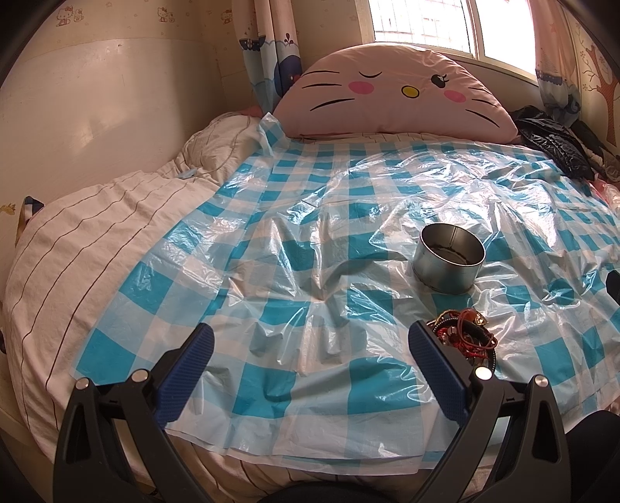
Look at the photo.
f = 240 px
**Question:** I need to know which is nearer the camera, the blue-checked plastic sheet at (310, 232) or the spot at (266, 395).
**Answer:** spot at (266, 395)

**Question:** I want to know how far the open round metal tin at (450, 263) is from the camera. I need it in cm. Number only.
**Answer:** 24.6

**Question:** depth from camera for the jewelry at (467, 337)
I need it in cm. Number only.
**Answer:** 19.2

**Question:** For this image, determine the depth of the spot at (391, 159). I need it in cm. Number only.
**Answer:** 67.1

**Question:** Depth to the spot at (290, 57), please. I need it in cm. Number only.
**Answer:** 75.9

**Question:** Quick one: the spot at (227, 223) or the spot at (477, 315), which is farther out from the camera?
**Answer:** spot at (227, 223)

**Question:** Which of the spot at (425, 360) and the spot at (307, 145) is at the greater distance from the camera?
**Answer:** spot at (307, 145)

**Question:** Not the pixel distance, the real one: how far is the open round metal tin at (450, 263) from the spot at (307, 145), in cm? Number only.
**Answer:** 76.1

